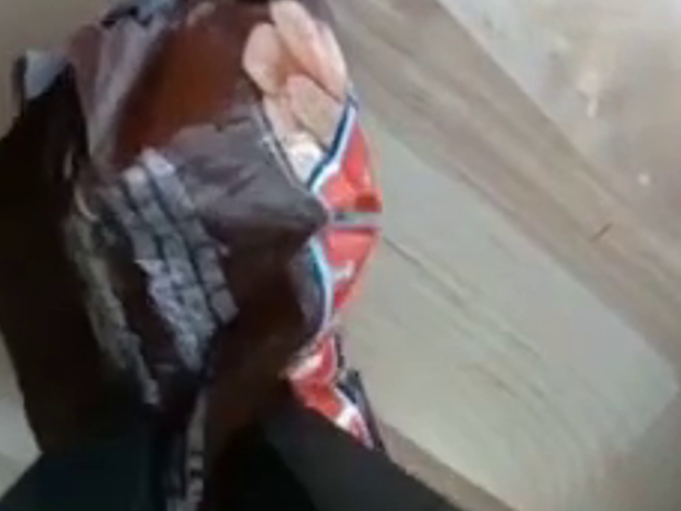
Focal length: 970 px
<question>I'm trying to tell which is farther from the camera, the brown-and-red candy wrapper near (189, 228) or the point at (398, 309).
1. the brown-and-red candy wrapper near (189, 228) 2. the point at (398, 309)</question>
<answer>2. the point at (398, 309)</answer>
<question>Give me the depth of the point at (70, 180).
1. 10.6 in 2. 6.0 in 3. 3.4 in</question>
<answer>3. 3.4 in</answer>
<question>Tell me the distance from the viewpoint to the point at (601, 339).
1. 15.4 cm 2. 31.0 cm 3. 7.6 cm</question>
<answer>1. 15.4 cm</answer>
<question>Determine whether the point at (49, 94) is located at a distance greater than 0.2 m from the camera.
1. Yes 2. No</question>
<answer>2. No</answer>
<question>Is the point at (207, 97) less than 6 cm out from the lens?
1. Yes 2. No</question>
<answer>2. No</answer>
